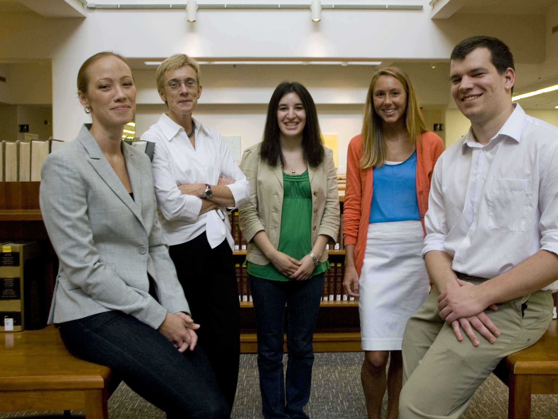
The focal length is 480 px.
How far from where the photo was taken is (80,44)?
20.9 feet

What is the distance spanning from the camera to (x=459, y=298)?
1.52m

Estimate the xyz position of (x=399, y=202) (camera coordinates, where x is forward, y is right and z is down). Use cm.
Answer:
(207, 53, -3)

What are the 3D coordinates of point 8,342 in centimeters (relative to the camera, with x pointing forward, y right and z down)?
(188, -102, 50)

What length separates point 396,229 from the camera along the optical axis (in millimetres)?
2059

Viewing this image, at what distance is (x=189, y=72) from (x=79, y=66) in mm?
5208

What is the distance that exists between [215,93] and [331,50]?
2876mm

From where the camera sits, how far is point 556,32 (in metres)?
6.56

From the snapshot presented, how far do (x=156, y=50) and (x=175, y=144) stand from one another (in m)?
4.72

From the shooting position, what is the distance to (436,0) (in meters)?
5.87

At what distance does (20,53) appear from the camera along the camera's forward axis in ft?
21.2

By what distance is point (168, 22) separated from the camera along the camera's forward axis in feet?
20.4

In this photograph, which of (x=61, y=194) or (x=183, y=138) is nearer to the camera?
(x=61, y=194)

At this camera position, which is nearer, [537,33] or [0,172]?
[0,172]

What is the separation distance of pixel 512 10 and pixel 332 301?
206 inches

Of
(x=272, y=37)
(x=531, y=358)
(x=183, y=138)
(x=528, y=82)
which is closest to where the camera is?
(x=531, y=358)

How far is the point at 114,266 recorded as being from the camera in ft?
5.21

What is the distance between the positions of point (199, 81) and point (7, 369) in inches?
50.7

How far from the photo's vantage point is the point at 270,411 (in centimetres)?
224

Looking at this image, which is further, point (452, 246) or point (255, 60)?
point (255, 60)

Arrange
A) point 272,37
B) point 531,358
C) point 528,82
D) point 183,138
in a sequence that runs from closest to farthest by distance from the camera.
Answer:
point 531,358, point 183,138, point 272,37, point 528,82

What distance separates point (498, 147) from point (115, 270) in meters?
1.33

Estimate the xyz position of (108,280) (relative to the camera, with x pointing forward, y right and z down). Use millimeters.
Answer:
(1522, -527, 219)
